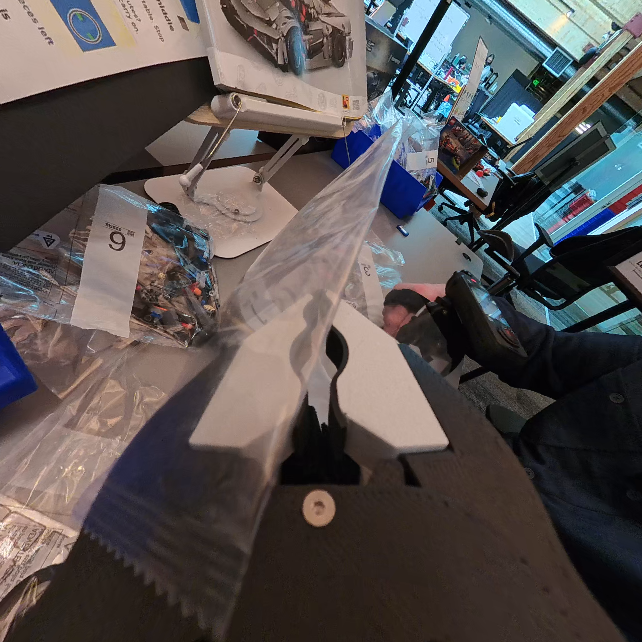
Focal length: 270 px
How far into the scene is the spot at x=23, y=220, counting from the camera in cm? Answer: about 19.6 centimetres
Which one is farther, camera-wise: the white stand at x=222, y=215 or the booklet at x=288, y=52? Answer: the white stand
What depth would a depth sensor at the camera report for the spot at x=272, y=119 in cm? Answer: about 29.8 centimetres
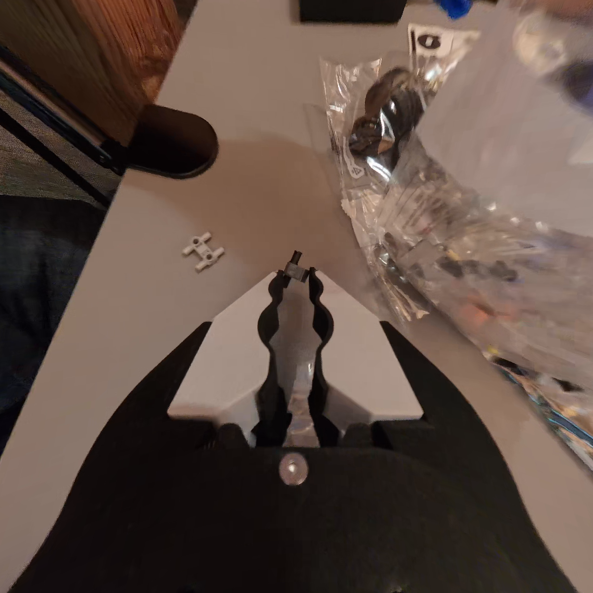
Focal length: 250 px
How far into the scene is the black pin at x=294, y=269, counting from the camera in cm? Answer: about 14.8 centimetres
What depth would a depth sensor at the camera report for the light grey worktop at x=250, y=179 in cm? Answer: about 20.6 centimetres
